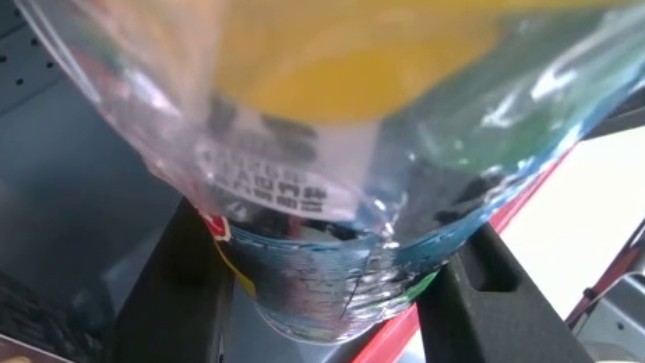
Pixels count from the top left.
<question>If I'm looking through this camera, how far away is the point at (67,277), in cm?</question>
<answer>25.5 cm</answer>
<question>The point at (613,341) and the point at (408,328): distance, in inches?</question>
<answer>9.4 in</answer>
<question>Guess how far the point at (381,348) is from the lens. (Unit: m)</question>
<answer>0.254 m</answer>
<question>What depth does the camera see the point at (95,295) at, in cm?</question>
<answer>25.3 cm</answer>
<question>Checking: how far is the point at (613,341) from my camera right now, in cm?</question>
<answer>40.1 cm</answer>
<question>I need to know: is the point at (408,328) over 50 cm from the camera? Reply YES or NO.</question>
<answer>NO</answer>
